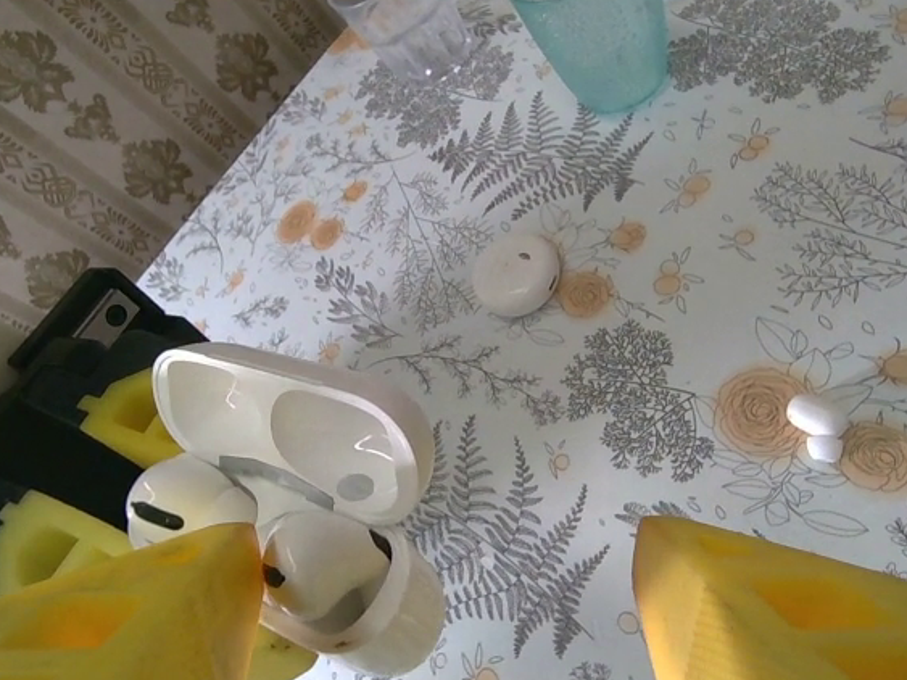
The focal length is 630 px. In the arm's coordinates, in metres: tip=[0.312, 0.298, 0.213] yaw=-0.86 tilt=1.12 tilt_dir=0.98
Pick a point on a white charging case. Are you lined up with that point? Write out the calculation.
White charging case: pixel (313, 435)
Spot straight below the gripper: (696, 663)
Gap right in the image: about -0.018 m
Gap up in the image: about 0.016 m
Image right, in the arm's axes = (cos(yaw), sin(yaw)) = (cos(-0.86), sin(-0.86)) = (0.652, -0.758)
Image up, in the arm's axes = (-sin(yaw), cos(yaw)) = (0.758, 0.652)
Move = gap right * image right + gap up * image up = -0.018 * (0.652, -0.758) + 0.016 * (0.758, 0.652) = (0.000, 0.024) m
Target = tip + move = (0.312, 0.298) + (0.000, 0.024) = (0.312, 0.322) m
Length of the move = sqrt(0.000^2 + 0.024^2) = 0.024 m
Lined up (within 0.02 m)? 0.024 >= 0.02, so no
